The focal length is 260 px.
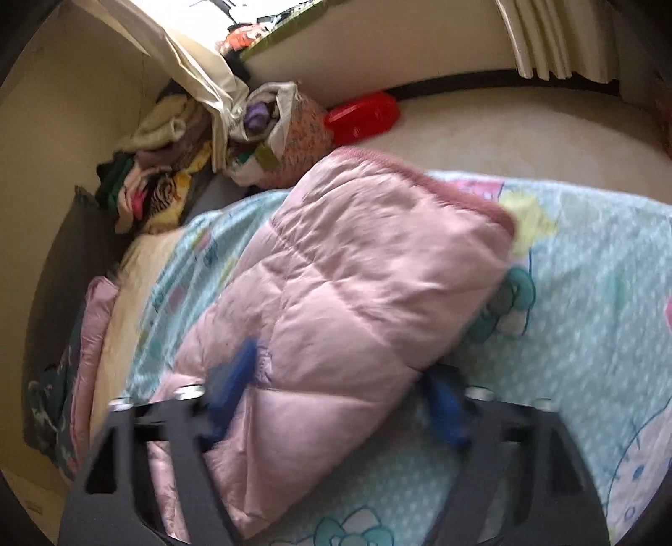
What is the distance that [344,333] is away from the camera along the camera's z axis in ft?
0.28

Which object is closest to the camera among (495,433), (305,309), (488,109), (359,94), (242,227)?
(495,433)

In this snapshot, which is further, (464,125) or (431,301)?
(464,125)

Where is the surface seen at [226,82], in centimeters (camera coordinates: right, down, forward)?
(-59.2, -105.5, 102.5)

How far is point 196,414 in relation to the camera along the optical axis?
6.4 centimetres

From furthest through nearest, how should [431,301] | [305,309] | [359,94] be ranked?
1. [359,94]
2. [305,309]
3. [431,301]

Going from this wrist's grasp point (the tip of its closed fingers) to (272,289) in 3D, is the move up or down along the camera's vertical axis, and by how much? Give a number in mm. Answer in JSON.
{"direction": "up", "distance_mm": 30}

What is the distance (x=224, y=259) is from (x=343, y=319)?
7.30 inches

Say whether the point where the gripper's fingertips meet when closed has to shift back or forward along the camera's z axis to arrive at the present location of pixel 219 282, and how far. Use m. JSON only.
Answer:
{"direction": "forward", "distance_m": 0.094}

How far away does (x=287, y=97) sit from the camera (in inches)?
36.30

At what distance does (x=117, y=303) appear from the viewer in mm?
711

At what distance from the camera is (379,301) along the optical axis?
8.4 centimetres

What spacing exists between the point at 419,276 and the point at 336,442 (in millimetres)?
65

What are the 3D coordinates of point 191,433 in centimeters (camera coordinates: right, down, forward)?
(-4.1, 4.5, 5.5)

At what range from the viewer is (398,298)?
80 millimetres

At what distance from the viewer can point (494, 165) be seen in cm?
66.5

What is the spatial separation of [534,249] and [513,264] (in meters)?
0.01

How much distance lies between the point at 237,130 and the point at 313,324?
4.173 ft

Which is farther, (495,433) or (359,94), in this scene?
(359,94)

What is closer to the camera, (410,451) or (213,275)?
(410,451)

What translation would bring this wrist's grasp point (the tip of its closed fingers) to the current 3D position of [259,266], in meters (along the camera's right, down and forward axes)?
(-0.041, -0.041, 0.004)

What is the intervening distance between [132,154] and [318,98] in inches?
43.92

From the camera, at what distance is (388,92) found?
1038 mm

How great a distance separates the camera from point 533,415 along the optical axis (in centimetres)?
5.5

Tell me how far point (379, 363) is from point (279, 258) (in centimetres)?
7.2

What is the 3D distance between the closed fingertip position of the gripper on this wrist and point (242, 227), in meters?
0.16

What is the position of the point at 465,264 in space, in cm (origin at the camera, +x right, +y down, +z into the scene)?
(4.2, -0.3, 7.5)
